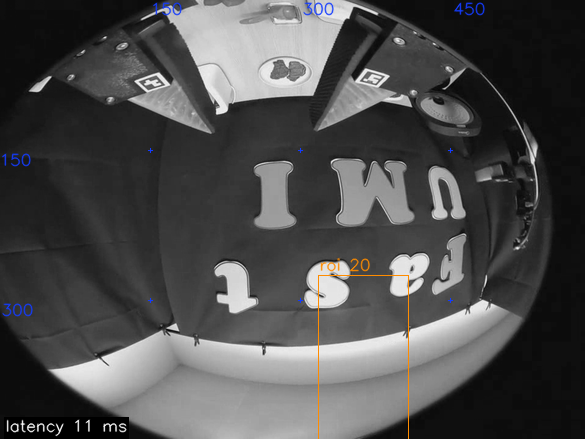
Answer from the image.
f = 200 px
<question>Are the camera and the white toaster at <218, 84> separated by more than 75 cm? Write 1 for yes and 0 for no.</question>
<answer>0</answer>
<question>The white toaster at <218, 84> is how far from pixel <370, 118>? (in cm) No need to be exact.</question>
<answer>68 cm</answer>
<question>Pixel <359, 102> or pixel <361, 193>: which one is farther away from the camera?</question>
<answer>pixel <361, 193></answer>
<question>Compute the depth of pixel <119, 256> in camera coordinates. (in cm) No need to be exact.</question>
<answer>54 cm</answer>
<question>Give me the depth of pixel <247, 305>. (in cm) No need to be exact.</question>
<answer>75 cm</answer>
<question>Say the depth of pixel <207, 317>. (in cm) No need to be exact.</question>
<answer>77 cm</answer>
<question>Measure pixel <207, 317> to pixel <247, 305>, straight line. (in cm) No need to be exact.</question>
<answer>25 cm</answer>
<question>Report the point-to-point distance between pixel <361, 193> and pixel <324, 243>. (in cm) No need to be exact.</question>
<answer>26 cm</answer>
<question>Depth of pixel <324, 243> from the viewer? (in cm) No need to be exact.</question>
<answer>75 cm</answer>
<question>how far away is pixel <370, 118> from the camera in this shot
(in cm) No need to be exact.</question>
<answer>76 cm</answer>
